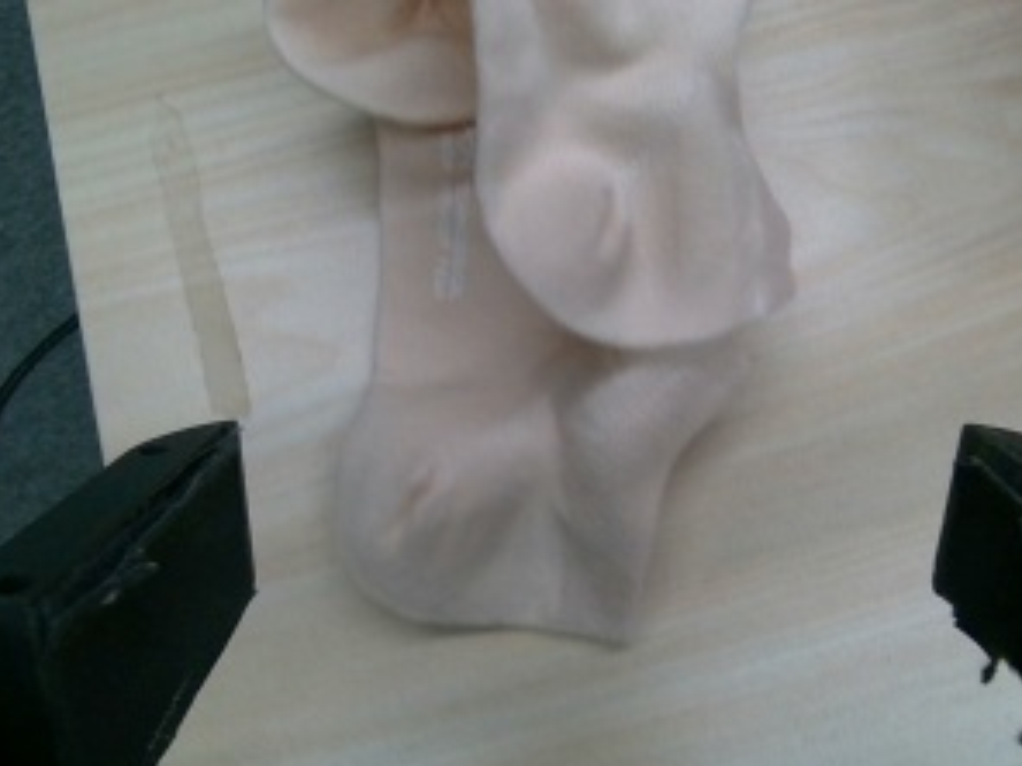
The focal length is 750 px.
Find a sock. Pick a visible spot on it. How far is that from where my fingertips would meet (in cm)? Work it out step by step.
Where the fingertips would meet: at (588, 464), depth: about 11.4 cm
Sock: at (523, 429), depth: about 17.6 cm
Forward = object depth - fingertip depth = 17.6 - 11.4 = 6.2 cm
Right of the fingertips: about -1.0 cm
Down from the fingertips: about -0.4 cm
Total distance = sqrt(forward^2 + right^2 + down^2) = sqrt(6.2^2 + (-1.0)^2 + (-0.4)^2) = 6.3 cm
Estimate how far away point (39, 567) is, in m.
0.06
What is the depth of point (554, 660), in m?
0.17
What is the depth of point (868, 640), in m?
0.17
